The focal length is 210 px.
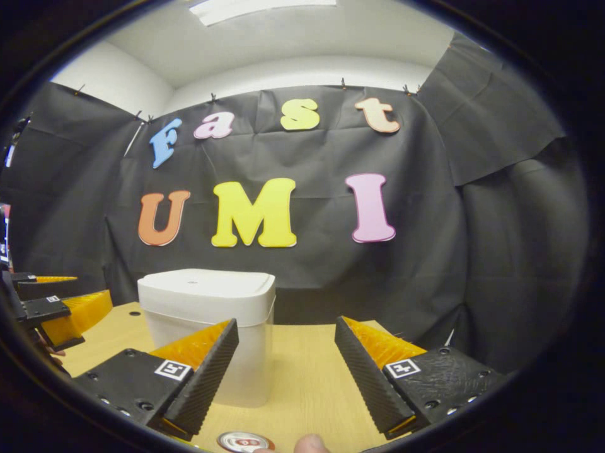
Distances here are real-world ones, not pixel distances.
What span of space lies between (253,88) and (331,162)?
0.898 m

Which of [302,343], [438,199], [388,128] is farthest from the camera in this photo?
[388,128]

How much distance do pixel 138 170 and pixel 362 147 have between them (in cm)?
120.5

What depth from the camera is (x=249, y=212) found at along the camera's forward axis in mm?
770

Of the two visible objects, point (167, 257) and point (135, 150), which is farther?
point (135, 150)

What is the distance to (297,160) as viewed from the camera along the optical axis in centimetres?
80.7

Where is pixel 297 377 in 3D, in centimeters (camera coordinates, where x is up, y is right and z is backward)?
(-40.8, -0.4, -35.3)

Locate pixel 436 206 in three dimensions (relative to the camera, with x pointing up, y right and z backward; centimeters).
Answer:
(9.7, 54.5, -68.4)

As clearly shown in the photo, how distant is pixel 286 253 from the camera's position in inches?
28.89

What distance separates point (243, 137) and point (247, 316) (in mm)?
918

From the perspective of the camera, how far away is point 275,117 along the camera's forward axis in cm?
86.3

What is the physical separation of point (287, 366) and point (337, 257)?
446 mm

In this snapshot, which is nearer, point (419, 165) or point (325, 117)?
point (419, 165)

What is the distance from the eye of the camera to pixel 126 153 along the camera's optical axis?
0.868 m

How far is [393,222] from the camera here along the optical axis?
700 millimetres

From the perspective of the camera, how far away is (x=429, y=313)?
64.3 centimetres

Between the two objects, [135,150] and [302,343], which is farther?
[135,150]

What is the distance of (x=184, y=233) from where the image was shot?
2.525ft

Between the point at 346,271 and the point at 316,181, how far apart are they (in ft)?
1.335

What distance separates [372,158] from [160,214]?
0.998 meters

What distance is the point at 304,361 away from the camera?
0.429 m

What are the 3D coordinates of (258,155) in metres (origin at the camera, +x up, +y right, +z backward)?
(0.362, -0.192, -0.827)

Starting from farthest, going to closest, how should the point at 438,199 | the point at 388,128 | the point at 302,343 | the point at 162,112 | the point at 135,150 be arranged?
the point at 162,112 → the point at 135,150 → the point at 388,128 → the point at 438,199 → the point at 302,343
